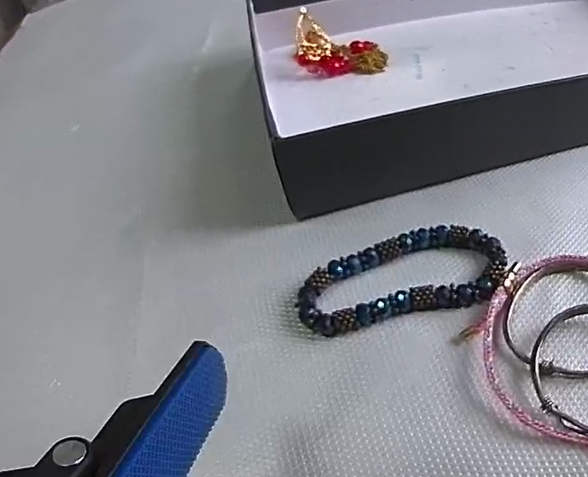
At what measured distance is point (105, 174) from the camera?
0.262 metres

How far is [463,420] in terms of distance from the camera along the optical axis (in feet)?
0.450

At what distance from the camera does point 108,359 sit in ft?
0.592

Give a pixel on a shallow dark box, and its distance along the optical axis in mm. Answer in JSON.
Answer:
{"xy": [530, 143], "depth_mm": 197}

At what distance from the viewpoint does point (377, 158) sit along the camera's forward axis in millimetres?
190

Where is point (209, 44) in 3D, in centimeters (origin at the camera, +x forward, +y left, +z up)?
(35.2, 6.7, 13.9)

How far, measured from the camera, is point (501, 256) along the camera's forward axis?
6.65 inches

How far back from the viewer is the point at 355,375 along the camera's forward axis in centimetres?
15.6

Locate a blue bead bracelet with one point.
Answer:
(402, 275)

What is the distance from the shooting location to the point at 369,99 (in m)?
0.255

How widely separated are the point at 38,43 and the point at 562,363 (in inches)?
20.97

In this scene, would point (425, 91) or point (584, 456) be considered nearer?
point (584, 456)

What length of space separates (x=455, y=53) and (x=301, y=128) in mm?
109

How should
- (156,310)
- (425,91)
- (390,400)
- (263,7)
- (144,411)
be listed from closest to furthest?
(144,411)
(390,400)
(156,310)
(425,91)
(263,7)

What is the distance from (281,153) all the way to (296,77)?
0.122 m

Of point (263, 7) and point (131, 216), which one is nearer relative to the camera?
point (131, 216)

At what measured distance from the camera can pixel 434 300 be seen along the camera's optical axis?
6.44 inches

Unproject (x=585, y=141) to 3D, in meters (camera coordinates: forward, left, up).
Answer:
(0.202, -0.132, 0.044)

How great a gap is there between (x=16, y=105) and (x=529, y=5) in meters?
0.406
